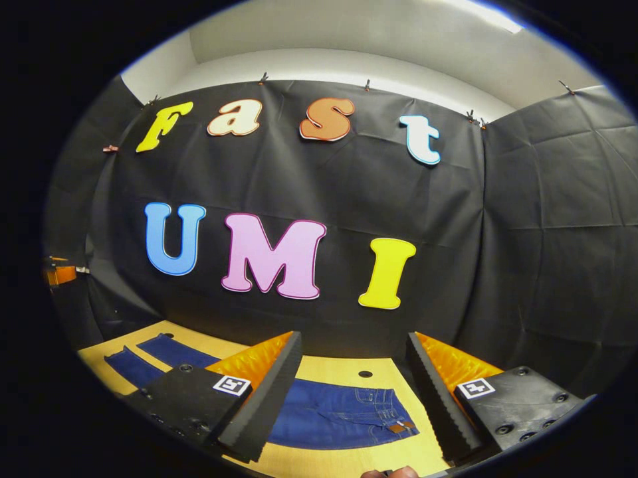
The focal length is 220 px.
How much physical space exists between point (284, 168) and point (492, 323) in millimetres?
1083

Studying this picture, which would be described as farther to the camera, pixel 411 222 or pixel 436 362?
pixel 411 222

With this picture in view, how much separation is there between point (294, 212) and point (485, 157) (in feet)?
3.301

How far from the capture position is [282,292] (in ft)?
2.476

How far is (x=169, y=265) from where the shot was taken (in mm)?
716

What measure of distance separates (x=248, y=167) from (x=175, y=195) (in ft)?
1.123

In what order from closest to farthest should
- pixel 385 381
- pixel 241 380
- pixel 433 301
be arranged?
pixel 241 380, pixel 385 381, pixel 433 301

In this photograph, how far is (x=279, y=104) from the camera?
79.3cm

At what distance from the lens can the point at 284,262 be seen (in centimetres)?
76.1

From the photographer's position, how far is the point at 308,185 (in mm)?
800

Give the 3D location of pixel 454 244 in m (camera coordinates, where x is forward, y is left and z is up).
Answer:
(0.755, -0.562, -0.024)

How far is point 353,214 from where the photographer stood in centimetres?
79.2

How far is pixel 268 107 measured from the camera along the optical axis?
78.0 centimetres

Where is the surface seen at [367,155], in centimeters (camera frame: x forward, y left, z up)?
(79.0, -18.9, 39.2)

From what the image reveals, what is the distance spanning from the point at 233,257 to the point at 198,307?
0.299m

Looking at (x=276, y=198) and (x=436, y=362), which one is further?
(x=276, y=198)

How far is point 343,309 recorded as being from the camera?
30.34 inches

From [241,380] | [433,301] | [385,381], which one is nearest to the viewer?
[241,380]

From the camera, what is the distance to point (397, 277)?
2.492 ft

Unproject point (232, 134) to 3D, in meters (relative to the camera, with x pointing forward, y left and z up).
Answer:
(0.768, 0.390, 0.509)

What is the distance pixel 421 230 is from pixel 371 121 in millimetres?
601

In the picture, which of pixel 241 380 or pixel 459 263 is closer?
pixel 241 380

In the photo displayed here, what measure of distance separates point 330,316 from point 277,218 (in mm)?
468
